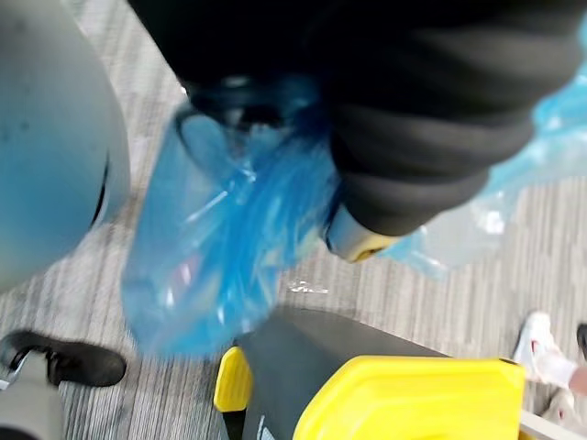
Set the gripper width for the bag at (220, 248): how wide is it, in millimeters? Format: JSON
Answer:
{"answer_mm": 57}
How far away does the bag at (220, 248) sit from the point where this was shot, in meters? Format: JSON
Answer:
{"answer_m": 0.098}
